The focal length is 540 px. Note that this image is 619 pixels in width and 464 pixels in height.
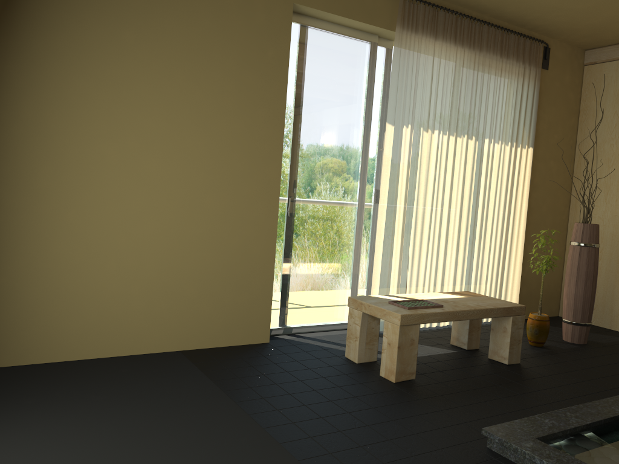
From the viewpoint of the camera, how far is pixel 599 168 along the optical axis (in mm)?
5117

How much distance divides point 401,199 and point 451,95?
98cm

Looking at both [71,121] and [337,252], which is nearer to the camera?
[71,121]

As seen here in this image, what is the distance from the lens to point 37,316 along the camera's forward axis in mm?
2944

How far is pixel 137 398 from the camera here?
2596 mm

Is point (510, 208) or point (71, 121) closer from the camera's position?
point (71, 121)

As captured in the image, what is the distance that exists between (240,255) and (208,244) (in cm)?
24

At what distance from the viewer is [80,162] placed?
299 cm

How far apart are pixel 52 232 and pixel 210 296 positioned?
3.32ft

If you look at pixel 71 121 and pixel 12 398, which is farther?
pixel 71 121

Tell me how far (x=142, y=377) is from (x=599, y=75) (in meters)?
4.88

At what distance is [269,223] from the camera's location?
11.9ft

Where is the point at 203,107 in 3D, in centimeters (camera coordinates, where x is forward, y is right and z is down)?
(333, -66, -72)

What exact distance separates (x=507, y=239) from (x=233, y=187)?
2.69 metres

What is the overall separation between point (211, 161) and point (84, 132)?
76cm

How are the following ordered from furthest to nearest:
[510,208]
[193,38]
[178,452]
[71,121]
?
[510,208] → [193,38] → [71,121] → [178,452]

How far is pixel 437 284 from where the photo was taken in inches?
175

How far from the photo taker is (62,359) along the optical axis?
3029 millimetres

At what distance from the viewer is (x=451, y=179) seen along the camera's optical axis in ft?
14.6

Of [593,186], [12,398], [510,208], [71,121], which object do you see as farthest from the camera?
[593,186]

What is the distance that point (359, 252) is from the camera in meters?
4.26

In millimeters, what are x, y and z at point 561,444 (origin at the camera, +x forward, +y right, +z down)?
(2403, 1131, 989)

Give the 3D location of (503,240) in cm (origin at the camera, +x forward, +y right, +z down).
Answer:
(481, 174, 15)
